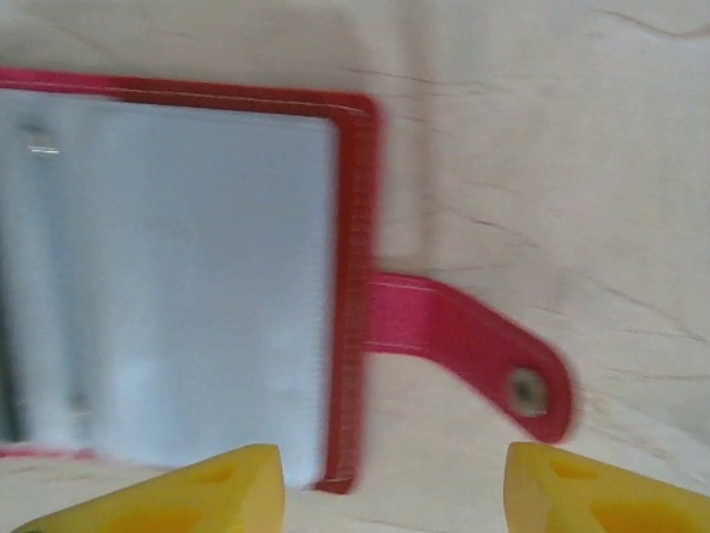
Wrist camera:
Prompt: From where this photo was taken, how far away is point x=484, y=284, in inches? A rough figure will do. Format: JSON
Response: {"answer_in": 5}

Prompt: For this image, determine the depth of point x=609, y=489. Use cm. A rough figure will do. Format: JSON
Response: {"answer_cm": 7}

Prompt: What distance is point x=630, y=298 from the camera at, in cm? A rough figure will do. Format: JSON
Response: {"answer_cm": 13}

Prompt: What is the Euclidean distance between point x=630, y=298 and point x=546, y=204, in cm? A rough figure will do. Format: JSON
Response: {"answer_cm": 3}

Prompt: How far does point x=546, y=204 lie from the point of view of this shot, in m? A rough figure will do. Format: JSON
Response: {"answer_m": 0.13}

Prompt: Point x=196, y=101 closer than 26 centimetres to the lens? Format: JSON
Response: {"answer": true}

